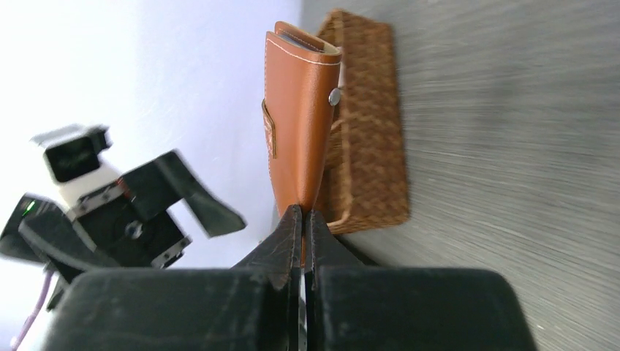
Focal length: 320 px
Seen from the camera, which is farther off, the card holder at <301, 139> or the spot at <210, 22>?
spot at <210, 22>
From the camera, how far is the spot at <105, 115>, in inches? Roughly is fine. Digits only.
27
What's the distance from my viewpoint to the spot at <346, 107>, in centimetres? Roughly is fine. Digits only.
34
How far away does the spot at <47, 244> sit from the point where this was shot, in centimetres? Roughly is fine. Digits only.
23
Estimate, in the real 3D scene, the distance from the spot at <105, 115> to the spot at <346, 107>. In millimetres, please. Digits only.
611
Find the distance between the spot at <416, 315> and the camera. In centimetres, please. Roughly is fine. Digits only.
3
